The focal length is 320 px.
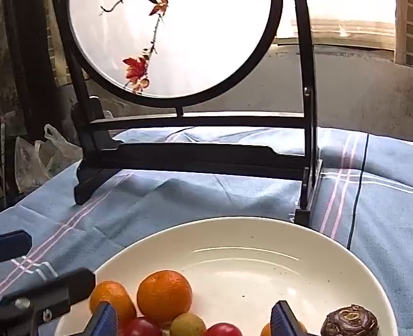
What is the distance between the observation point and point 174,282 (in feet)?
0.757

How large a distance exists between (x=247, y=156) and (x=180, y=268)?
17.7 centimetres

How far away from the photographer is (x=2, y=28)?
128.4 centimetres

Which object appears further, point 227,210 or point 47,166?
point 47,166

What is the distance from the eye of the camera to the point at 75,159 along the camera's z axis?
49.76 inches

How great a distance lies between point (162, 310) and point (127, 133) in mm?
531

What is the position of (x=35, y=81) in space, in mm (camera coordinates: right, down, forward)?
(-825, -461, 1367)

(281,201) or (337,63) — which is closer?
(281,201)

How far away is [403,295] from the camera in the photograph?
0.745 feet

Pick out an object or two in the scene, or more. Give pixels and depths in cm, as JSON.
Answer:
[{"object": "white plate", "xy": [245, 258], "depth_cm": 29.1}, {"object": "round bird painting", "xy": [172, 9], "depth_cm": 35.9}]

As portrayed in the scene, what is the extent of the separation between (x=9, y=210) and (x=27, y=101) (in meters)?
1.126

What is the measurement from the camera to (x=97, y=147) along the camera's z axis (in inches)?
20.03

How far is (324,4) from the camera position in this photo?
89.2cm

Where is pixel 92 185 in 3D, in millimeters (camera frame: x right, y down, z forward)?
(-186, 25, 497)

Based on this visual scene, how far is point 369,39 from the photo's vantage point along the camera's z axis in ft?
2.750

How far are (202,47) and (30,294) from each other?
1.096ft

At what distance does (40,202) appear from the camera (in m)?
0.478

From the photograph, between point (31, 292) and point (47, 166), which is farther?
point (47, 166)
